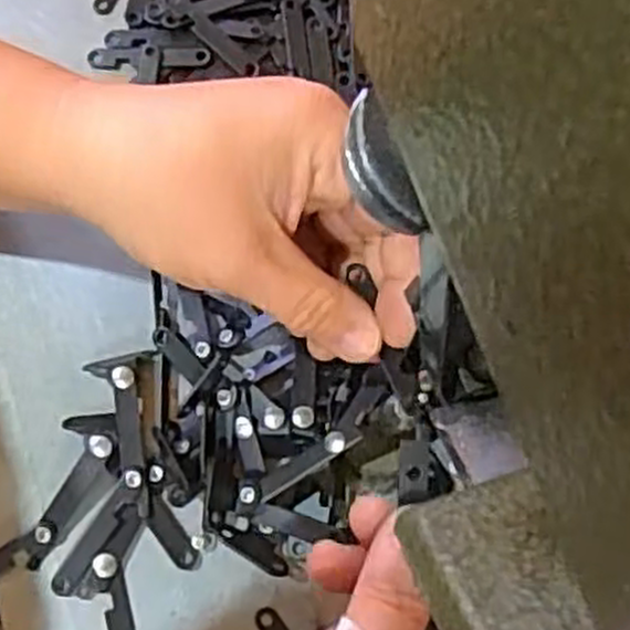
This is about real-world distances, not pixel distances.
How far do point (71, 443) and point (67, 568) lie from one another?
0.146 feet

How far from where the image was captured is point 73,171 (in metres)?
0.26

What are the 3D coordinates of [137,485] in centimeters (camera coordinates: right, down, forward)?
(-6.5, 6.2, 31.5)

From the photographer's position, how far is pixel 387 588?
241 millimetres

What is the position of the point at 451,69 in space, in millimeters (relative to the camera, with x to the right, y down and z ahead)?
(14, -25, 91)

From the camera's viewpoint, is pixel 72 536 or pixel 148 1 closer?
pixel 72 536

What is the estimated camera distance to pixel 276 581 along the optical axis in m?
0.32

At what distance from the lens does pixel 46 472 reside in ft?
1.05

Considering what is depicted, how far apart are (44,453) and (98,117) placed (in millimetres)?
134

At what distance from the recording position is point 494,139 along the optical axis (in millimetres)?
86

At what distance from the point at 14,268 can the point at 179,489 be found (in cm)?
10.9

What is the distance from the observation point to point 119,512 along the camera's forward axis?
0.32 m

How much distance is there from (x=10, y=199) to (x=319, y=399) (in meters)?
0.14

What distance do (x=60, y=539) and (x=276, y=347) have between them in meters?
0.11

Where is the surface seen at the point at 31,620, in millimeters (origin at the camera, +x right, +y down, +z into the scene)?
(-103, 110, 312)

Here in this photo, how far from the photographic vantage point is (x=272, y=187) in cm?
25.2

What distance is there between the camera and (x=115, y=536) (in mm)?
316

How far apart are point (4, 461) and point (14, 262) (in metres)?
0.08

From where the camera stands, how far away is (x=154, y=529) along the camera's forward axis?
31.9 centimetres
